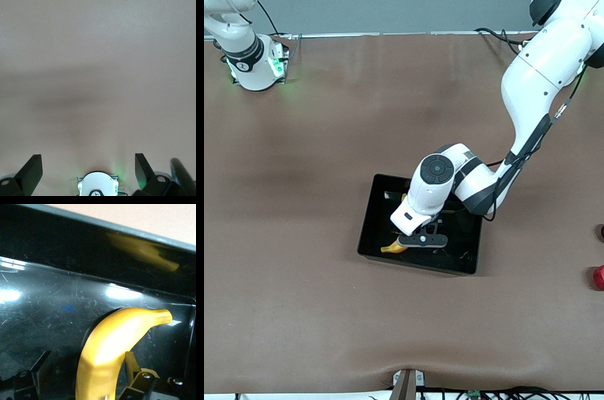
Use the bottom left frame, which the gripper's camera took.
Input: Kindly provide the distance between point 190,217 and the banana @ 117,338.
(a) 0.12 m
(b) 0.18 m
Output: (b)
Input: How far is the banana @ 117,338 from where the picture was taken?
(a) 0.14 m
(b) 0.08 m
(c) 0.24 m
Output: (a)
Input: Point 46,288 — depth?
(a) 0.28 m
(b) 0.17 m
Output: (b)
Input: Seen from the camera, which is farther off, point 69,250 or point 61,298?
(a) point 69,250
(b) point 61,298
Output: (b)
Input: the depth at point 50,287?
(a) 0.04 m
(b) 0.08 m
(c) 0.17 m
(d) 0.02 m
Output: (c)
